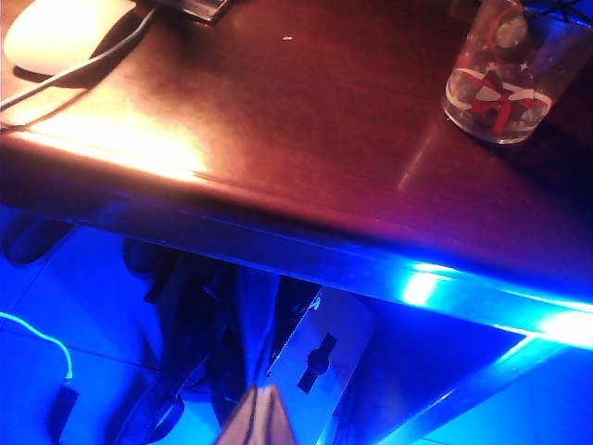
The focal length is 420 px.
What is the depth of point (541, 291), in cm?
24.5
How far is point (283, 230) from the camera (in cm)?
24.6
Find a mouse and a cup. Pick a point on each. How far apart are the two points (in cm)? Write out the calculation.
Mouse: pixel (56, 34), depth ≈ 28.7 cm
Cup: pixel (525, 50), depth ≈ 25.6 cm
Gap across the image ≈ 30.3 cm
Depth gap = 28.7 − 25.6 = 3.1 cm
Distance = √(gap across the image² + depth gap²) = √(30.3² + 3.1²) = 30.5 cm
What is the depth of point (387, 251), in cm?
24.4
